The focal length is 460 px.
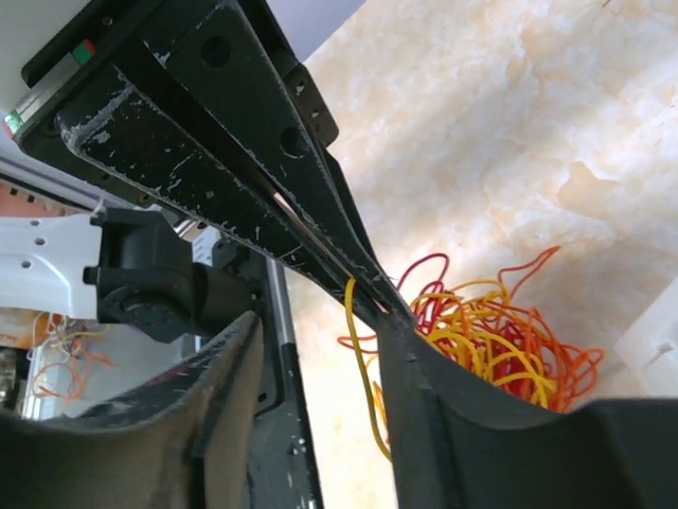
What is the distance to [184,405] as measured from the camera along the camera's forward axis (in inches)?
2.94

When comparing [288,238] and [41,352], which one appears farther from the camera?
[41,352]

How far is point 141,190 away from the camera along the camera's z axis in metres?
0.13

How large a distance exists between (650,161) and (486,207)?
95mm

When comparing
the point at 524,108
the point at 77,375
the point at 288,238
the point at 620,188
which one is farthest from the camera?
the point at 77,375

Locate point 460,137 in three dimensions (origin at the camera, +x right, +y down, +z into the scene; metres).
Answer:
(0.091, -0.088, 0.345)

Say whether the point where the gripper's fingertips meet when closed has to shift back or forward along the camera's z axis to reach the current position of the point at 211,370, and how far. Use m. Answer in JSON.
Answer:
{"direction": "back", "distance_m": 0.055}

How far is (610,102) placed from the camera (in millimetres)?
278

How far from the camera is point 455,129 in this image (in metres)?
0.35

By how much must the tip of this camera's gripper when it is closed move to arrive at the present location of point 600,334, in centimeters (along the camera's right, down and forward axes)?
(14.4, 2.1, 9.4)

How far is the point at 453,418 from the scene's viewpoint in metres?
0.07

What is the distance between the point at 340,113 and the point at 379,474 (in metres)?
0.32

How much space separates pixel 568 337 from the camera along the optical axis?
0.826 feet

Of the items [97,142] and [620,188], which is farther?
[620,188]

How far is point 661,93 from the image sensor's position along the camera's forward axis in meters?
0.26

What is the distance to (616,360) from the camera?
0.23 metres

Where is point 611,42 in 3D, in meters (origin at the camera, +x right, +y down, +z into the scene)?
(0.173, -0.134, 0.290)

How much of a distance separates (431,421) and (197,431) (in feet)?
0.13

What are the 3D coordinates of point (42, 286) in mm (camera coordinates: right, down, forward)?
(-201, 22, 306)

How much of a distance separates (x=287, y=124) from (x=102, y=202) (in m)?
0.65

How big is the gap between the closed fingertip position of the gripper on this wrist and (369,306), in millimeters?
18

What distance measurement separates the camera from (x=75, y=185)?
65.4 centimetres

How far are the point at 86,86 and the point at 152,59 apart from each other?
1.6 centimetres

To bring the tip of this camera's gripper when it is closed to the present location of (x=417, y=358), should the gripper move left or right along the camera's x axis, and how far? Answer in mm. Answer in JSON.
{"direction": "right", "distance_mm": 23}

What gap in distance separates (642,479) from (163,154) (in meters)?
0.11

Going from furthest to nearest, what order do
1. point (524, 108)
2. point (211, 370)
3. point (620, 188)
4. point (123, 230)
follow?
point (123, 230) > point (524, 108) > point (620, 188) > point (211, 370)

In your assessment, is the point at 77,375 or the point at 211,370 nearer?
the point at 211,370
